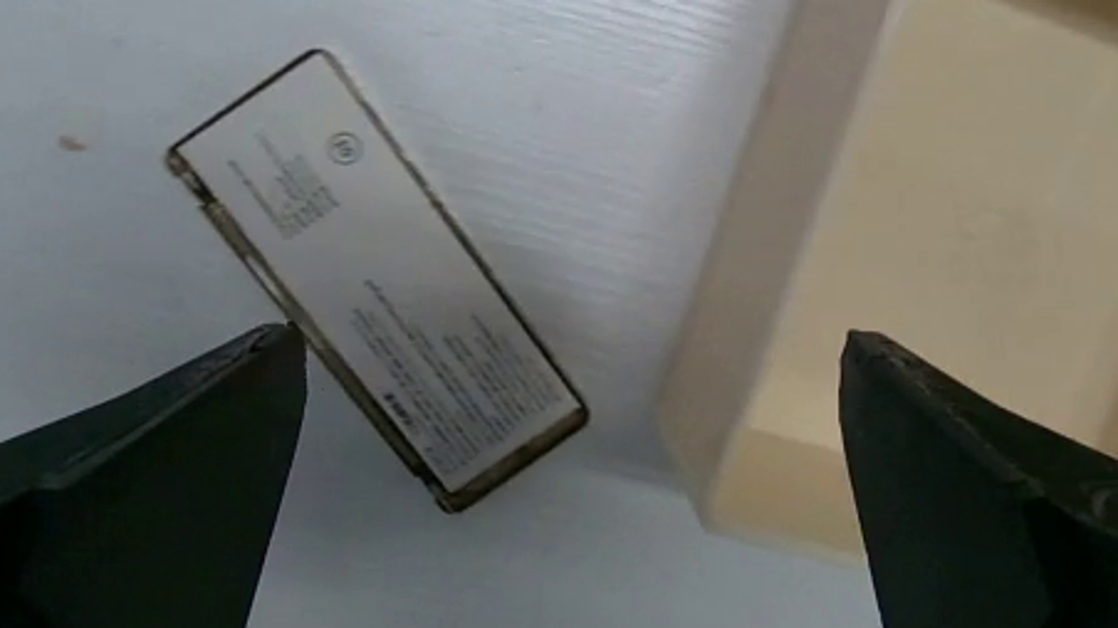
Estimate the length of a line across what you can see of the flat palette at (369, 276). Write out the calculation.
Real span ≈ 12.7 cm
Endpoints: (242, 97), (511, 476)
Apparent span = √((511 − 242)² + (476 − 97)²) = 465 px
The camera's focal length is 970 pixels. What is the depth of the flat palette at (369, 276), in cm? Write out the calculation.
Depth = focal length × real span ÷ apparent span = 970 × 12.7 ÷ 465 = 26.5 cm
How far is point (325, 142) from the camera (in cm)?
25.6
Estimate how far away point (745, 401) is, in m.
0.221
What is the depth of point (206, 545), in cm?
11.5
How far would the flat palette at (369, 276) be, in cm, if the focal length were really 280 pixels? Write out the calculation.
Depth = focal length × real span ÷ apparent span = 280 × 12.7 ÷ 465 = 7.6 cm
